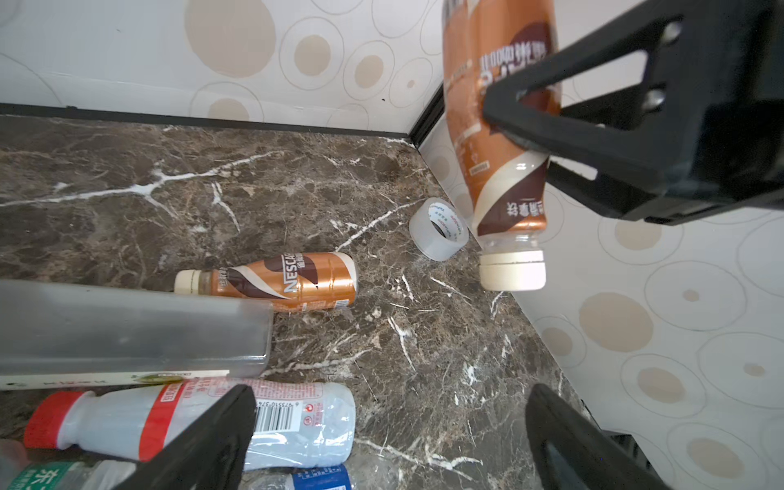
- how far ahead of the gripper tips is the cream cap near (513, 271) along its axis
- ~55 mm.
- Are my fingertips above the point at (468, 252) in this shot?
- No.
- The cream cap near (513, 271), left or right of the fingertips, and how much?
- 64 mm to the right.
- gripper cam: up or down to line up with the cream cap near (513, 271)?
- Up.
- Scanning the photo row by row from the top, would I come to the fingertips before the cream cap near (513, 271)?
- No.
